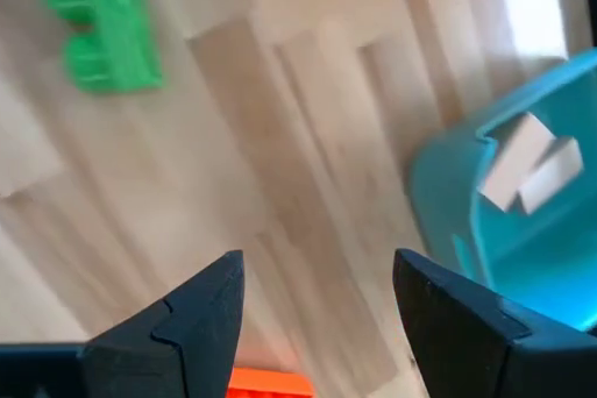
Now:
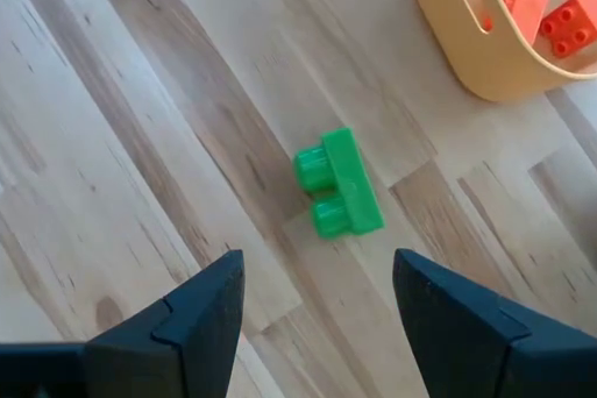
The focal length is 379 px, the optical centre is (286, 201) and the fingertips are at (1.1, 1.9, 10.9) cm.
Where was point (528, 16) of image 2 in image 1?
out of view
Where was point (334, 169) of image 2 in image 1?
out of view
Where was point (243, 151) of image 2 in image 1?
out of view
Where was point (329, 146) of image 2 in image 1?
out of view
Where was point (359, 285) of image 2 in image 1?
[140, 156]
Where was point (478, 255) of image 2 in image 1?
[285, 141]
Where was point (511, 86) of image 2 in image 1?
out of view
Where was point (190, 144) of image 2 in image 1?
out of view
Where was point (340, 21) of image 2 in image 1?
out of view
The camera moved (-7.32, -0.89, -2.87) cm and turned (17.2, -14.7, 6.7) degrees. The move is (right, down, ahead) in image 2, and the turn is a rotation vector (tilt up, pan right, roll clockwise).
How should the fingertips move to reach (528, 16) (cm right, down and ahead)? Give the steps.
Same point in image 1: out of view, so can't triangulate
Depth: about 24.1 cm
Right of the camera: about 15.6 cm
Down from the camera: about -11.9 cm
Offset = (right, down, depth) - fingertips = (15.6, -11.9, 24.1) - (1.1, 1.9, 10.9) = (14.5, -13.8, 13.2) cm
Between the fingers? no
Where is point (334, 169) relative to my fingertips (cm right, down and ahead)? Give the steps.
Same point in image 1: out of view, so can't triangulate
Depth: about 22.5 cm
Right of the camera = (x - centre x) * depth / focal length = (334 - 286) * 22.5 / 379 = 2.8 cm
Down from the camera = (y - centre y) * depth / focal length = (169 - 201) * 22.5 / 379 = -1.9 cm
Offset = (right, down, depth) - fingertips = (2.8, -1.9, 22.5) - (1.1, 1.9, 10.9) = (1.7, -3.8, 11.6) cm
Between the fingers? no
